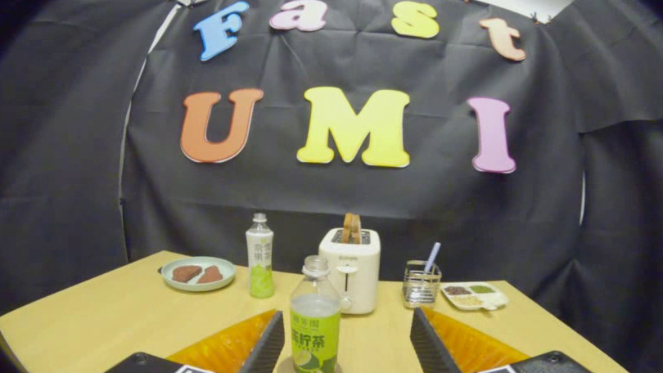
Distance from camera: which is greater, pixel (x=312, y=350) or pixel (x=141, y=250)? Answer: Pixel (x=141, y=250).
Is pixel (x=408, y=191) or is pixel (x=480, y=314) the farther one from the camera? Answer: Pixel (x=408, y=191).
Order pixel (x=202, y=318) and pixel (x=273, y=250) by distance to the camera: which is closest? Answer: Pixel (x=202, y=318).
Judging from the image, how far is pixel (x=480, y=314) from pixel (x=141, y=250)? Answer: About 115.3 centimeters.
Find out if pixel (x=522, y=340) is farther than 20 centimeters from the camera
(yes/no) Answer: Yes.
